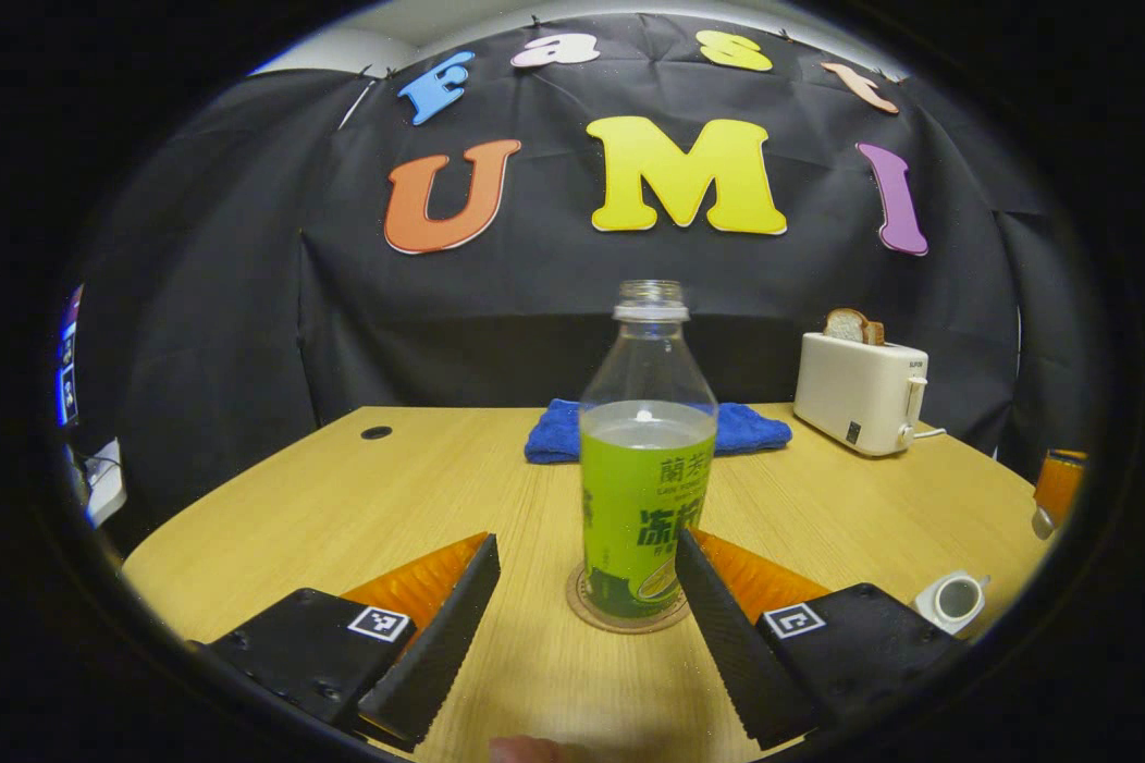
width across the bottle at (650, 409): 51 millimeters
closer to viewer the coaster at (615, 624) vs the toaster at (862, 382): The coaster
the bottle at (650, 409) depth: 123 millimeters
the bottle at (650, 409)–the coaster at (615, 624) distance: 138 millimeters
